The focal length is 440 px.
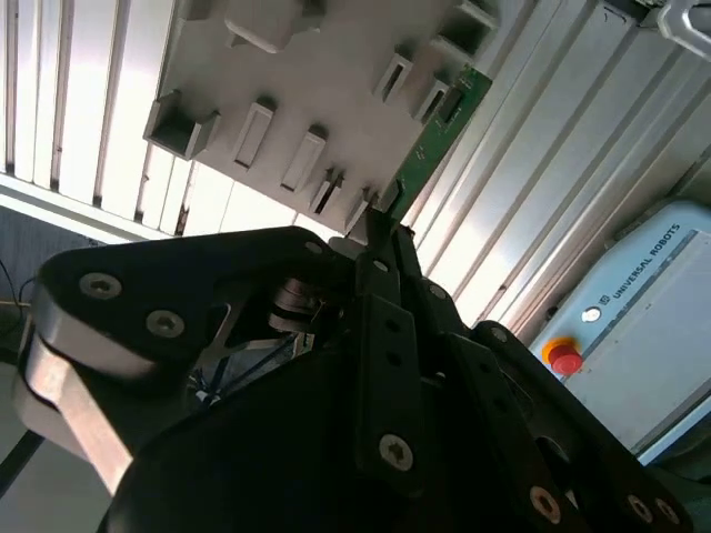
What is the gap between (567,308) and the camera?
0.411m

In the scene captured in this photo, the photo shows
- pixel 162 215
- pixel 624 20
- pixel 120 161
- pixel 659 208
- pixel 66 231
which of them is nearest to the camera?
pixel 624 20

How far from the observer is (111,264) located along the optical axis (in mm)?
80

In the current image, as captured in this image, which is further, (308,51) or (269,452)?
(308,51)

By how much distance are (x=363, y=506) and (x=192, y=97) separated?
0.362 metres

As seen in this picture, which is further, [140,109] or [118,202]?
[118,202]

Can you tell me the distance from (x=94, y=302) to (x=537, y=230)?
1.318ft

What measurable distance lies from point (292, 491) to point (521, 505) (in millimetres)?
33

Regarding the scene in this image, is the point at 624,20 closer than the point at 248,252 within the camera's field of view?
No

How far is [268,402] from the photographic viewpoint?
0.072 m

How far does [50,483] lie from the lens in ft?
4.621

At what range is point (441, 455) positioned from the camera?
0.257 feet

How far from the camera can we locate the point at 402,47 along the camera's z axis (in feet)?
1.083

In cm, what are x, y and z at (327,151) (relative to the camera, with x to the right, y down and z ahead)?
(-2.3, -9.4, 37.2)

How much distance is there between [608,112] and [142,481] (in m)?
0.408

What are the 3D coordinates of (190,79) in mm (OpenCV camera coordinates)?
(-130, -146, 347)

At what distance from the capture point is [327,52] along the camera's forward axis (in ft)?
1.094

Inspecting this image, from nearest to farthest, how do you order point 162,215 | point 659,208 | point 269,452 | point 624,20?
point 269,452, point 624,20, point 659,208, point 162,215

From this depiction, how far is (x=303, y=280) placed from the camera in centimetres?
11.2

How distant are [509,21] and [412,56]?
0.245 ft

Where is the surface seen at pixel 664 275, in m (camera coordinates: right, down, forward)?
(0.277, 0.011, 0.387)

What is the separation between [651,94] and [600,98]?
1.55 inches

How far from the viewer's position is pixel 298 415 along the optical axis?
0.073 m
